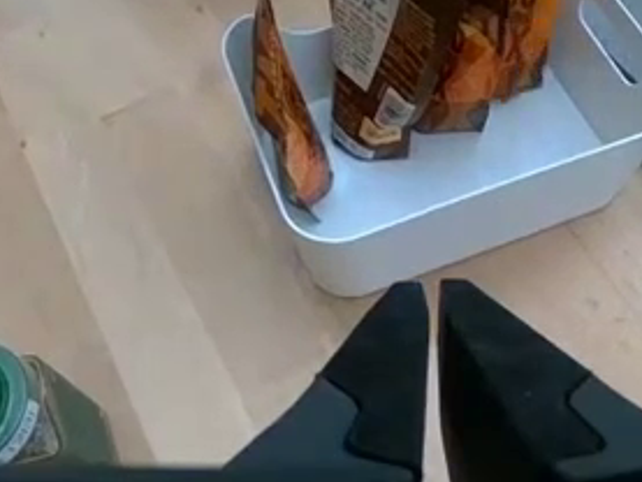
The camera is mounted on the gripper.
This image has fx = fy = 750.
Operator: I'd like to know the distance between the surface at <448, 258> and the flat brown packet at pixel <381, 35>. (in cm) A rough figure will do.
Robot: 12 centimetres
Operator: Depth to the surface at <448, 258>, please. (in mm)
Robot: 380 millimetres
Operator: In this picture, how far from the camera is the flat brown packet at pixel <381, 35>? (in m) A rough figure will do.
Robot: 0.36 metres
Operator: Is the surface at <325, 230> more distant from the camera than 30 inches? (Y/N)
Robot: N
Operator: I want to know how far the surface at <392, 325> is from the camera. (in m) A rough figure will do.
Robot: 0.09 metres
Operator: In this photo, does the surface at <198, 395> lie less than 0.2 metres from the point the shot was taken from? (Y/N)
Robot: N
